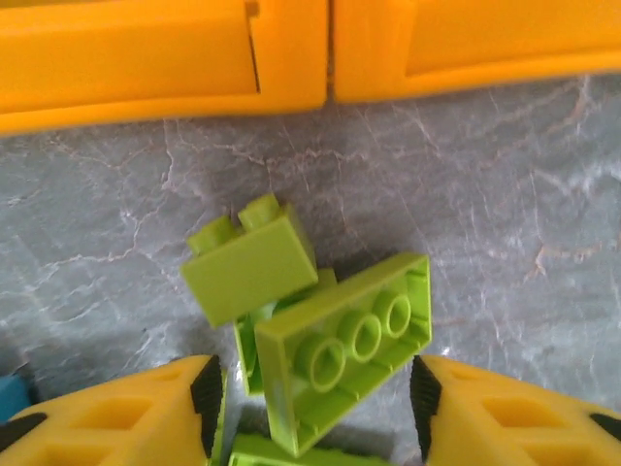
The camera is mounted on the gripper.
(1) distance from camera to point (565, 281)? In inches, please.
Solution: 5.4 in
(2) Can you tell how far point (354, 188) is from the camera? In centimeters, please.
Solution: 12.6 cm
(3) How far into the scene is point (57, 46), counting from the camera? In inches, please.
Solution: 2.9 in
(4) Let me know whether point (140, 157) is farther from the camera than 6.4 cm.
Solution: yes
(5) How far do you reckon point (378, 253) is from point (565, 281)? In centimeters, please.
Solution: 7.0 cm
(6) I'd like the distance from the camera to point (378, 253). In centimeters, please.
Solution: 13.2 cm
